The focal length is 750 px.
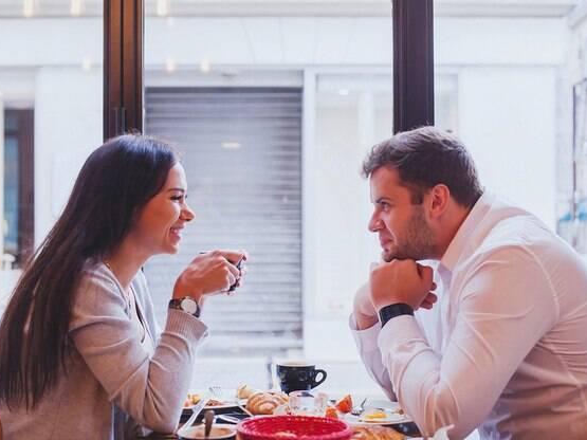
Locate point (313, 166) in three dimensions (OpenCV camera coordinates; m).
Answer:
(0.08, -0.23, 3.17)

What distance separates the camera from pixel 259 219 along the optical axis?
304 cm

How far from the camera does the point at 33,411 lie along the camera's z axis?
62.4 inches

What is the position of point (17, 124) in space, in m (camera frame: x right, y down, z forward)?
(-1.20, -0.42, 3.26)

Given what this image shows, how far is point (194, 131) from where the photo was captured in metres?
3.05

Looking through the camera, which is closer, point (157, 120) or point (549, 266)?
point (549, 266)

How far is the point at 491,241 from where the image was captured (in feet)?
5.22

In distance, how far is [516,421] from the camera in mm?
1640

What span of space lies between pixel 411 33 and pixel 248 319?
4.24 ft

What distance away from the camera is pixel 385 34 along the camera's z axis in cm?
278

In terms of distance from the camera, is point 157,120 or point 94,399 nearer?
point 94,399

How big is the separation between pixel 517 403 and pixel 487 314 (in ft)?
0.99

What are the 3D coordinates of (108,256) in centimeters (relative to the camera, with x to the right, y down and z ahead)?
(-44, 9, 179)

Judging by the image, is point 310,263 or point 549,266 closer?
point 549,266

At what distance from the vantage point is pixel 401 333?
64.1 inches

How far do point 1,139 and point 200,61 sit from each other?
3.27 ft

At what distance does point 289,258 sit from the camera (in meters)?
3.12

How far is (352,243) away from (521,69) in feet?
3.16

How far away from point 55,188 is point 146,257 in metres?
1.01

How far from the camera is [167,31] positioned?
289 centimetres

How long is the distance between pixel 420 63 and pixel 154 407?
1352 mm
